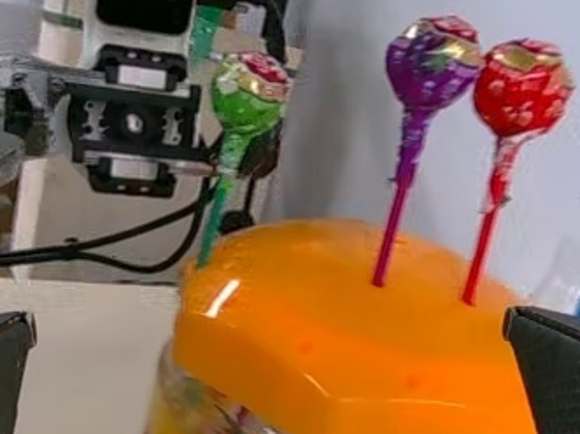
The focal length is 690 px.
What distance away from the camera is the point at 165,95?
276 mm

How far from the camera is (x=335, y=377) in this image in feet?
0.639

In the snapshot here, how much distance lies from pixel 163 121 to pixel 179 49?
0.110 feet

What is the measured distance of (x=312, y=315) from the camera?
21.0 centimetres

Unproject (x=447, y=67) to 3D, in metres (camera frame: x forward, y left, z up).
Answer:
(0.205, -0.045, 0.042)

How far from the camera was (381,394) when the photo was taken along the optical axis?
0.625 feet

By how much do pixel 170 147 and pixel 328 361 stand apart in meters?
0.123

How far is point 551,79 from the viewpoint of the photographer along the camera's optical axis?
20.8 cm

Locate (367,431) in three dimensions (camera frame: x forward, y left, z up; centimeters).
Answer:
(19.0, -2.2, -6.0)

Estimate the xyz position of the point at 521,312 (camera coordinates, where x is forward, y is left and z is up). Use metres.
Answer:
(0.104, -0.034, -0.014)

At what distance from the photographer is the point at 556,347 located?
91 millimetres

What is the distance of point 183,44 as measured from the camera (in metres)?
0.291

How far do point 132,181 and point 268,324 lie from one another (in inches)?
4.06

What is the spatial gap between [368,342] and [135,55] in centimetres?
15.4

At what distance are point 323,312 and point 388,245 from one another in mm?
40

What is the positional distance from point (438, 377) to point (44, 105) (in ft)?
0.575

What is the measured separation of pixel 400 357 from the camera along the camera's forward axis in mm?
196

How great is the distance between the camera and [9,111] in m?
0.260
